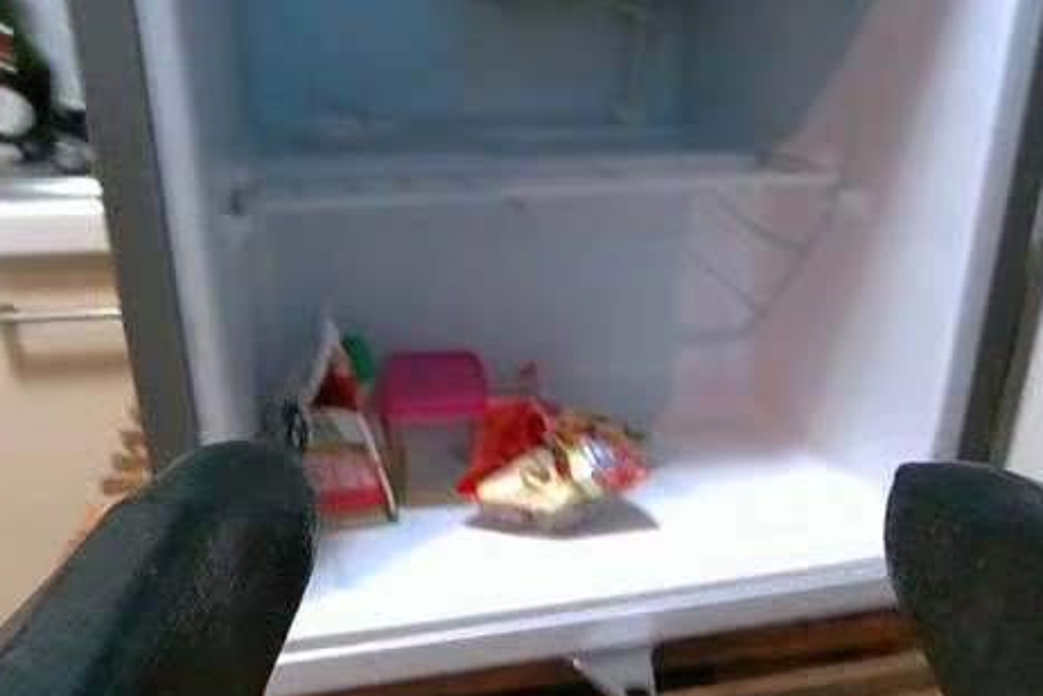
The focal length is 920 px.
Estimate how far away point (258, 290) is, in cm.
50.3
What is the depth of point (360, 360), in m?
0.507
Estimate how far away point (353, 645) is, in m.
0.441
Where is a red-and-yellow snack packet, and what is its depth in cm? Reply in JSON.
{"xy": [556, 468], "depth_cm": 51.0}
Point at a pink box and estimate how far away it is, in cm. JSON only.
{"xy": [430, 389], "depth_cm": 52.2}
